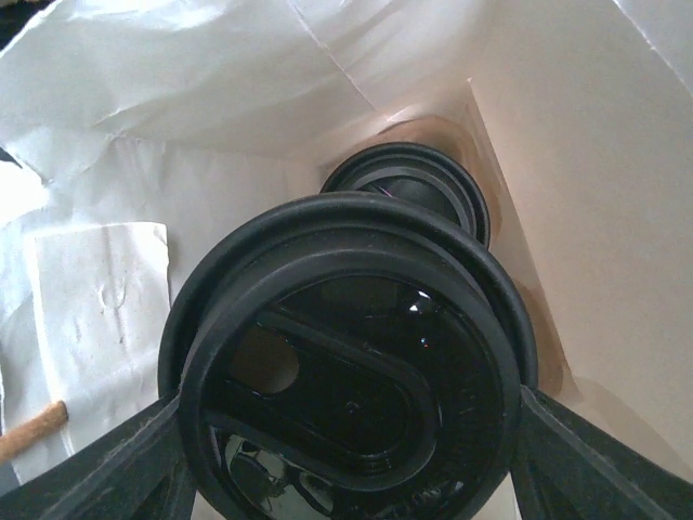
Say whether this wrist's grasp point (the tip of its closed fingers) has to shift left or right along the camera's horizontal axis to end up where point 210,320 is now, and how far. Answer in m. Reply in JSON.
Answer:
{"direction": "left", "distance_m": 0.029}

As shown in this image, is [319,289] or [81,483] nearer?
[81,483]

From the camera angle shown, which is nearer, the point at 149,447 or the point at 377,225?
the point at 149,447

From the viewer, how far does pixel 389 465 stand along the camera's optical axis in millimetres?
90

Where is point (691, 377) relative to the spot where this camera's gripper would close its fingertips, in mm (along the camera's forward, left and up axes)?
(76, -140, -14)

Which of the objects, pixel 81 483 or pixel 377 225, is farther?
pixel 377 225

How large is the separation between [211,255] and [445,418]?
6.2 centimetres

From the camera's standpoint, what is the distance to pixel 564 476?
0.070 m

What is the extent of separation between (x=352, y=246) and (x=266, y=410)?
0.039 meters

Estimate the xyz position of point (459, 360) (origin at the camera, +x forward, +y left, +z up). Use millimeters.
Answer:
(87, -24, -20)

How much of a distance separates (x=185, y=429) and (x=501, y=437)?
0.211ft

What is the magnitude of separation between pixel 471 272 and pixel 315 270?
0.124 feet

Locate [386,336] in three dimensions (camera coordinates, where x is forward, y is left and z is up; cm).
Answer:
(8.7, -0.9, -1.5)

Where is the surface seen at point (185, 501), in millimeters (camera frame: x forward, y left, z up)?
(86, 32, -49)

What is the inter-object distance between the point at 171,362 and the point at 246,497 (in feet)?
0.110

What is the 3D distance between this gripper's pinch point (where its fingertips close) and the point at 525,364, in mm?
41

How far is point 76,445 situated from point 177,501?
0.151m

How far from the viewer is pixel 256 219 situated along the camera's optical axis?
0.311 feet

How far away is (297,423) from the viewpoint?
0.294 ft

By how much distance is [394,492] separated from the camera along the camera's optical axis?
9.2cm

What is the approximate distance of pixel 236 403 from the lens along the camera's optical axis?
0.281ft

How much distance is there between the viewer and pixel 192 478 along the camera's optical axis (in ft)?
0.289

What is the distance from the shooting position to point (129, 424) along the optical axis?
0.238 ft

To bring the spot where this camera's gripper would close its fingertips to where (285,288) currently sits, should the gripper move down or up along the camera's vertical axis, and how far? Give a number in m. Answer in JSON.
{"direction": "up", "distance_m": 0.028}

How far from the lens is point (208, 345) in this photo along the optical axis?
8.1 centimetres
